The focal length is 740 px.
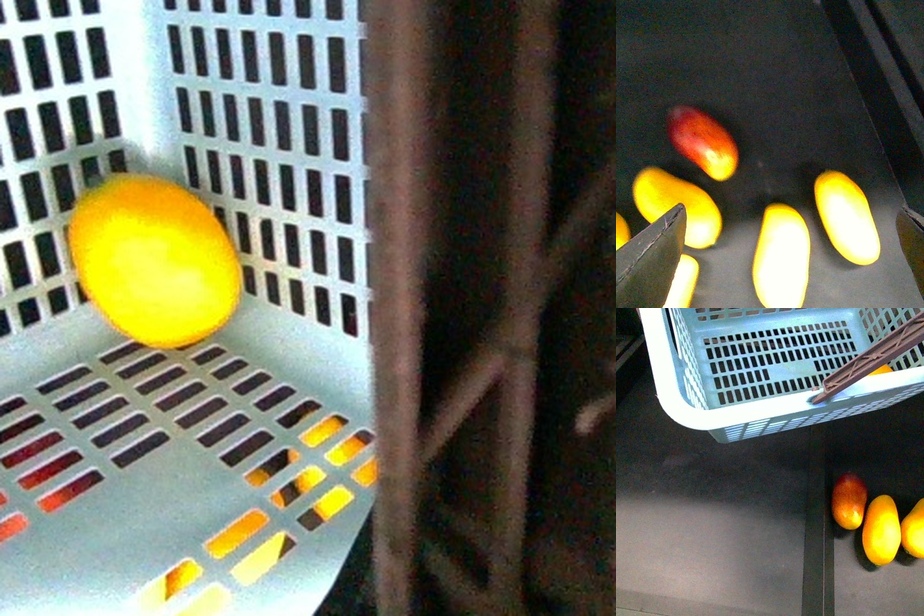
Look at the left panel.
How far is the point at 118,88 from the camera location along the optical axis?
1.021ft

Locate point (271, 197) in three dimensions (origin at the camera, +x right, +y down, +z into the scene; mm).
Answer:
(-14, -44, 295)

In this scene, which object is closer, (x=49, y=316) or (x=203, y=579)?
(x=203, y=579)

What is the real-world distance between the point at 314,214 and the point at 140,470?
0.111 metres

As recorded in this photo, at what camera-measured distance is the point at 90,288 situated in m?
0.306

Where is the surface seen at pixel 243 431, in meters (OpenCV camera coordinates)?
(-0.023, 0.046, 0.287)

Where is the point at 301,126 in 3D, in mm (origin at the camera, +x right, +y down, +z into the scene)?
(-2, -66, 271)

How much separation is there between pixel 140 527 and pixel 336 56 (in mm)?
167

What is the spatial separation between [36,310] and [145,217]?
0.208 feet

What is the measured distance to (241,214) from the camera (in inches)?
12.40

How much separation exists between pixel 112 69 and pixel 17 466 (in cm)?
15.7

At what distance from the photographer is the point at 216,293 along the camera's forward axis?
1.006 ft

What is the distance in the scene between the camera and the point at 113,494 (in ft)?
0.860

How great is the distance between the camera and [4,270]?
0.306 m

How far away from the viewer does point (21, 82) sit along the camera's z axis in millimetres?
287

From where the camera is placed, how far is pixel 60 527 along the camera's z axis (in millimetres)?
251

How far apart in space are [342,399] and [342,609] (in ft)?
0.782

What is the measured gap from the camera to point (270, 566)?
23.7 centimetres

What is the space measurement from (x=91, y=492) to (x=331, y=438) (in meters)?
0.083
